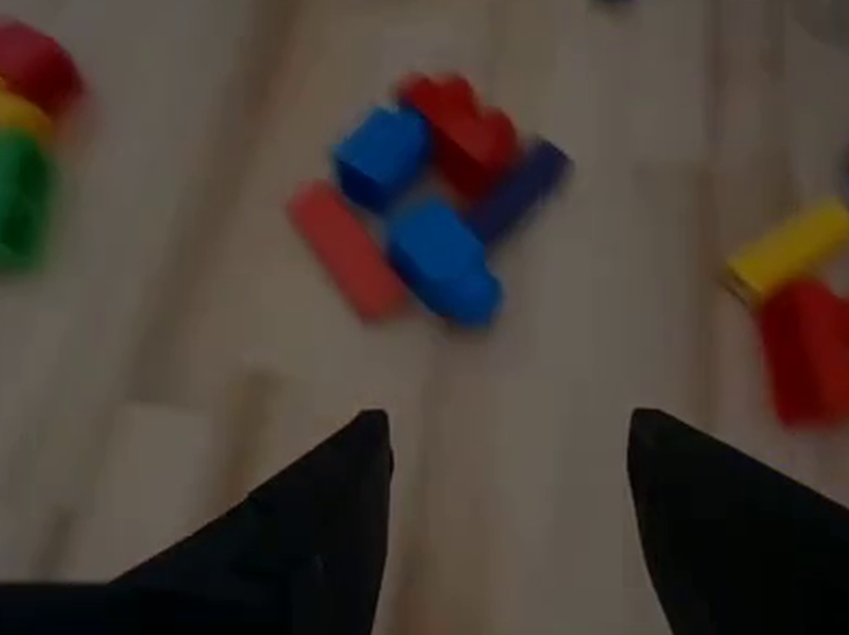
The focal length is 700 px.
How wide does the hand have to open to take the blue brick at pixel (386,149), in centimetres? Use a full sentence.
The physical width of the blue brick at pixel (386,149) comes out to 3.7 cm.
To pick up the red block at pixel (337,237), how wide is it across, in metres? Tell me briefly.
The red block at pixel (337,237) is roughly 0.026 m across.
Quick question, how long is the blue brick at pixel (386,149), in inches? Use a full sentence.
Judging from the image, the blue brick at pixel (386,149) is about 2.1 in long.
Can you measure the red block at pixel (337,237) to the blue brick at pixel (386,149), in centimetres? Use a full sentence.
The actual distance between the red block at pixel (337,237) and the blue brick at pixel (386,149) is close to 5.0 cm.
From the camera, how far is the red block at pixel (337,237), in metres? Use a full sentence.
The estimated depth of the red block at pixel (337,237) from the camera is 0.343 m.
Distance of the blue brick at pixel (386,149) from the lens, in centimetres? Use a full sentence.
The blue brick at pixel (386,149) is at a depth of 34.5 cm.
